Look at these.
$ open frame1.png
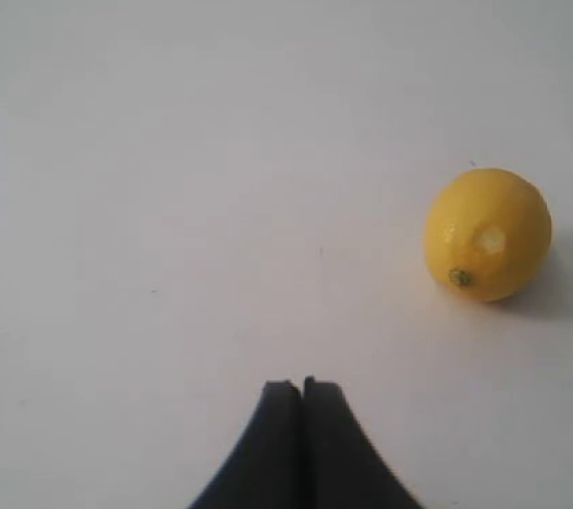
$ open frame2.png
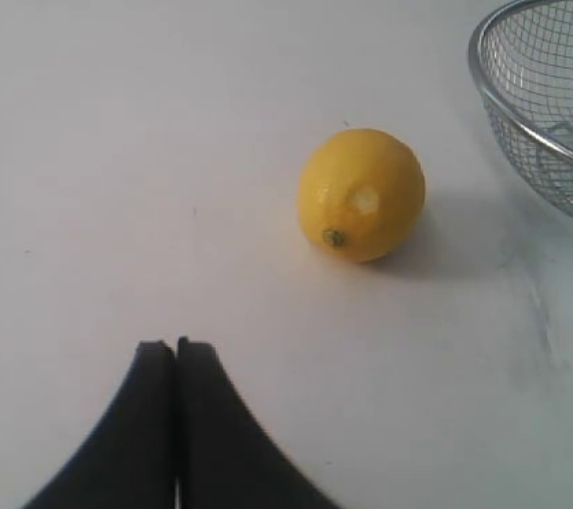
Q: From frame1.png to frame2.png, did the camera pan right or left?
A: right
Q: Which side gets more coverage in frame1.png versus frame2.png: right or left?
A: left
